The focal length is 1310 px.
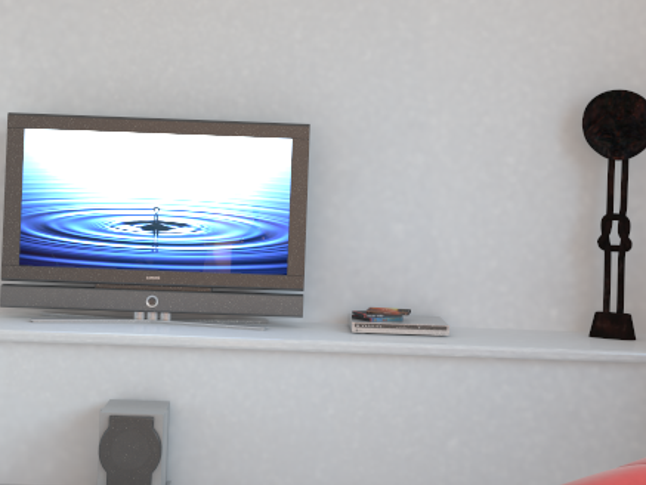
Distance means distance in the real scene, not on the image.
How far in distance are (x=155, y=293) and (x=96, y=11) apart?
1.35m

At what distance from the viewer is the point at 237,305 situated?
5919 mm

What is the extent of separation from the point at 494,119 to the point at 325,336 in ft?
4.42

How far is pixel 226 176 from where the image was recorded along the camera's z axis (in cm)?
589

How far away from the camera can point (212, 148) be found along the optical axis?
5.88 m

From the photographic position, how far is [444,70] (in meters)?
6.13

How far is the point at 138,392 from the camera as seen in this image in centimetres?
557

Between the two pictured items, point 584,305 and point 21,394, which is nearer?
point 21,394

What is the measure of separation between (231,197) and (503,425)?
5.08 feet

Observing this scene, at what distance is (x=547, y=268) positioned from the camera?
6.20m

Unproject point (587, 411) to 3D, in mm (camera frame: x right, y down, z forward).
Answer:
(1122, 714, 5634)

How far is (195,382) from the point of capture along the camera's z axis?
5.58 m

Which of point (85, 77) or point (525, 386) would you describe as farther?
point (85, 77)

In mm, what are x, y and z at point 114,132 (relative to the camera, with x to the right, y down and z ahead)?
(-936, -495, 5858)

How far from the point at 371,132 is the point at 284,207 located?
1.93 ft

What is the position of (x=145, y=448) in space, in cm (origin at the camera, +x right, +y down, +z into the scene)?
(-70, 81, 524)

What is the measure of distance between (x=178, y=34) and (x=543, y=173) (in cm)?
184

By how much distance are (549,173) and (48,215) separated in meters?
2.33

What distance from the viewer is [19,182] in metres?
5.86

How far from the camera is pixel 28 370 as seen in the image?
5.55 meters
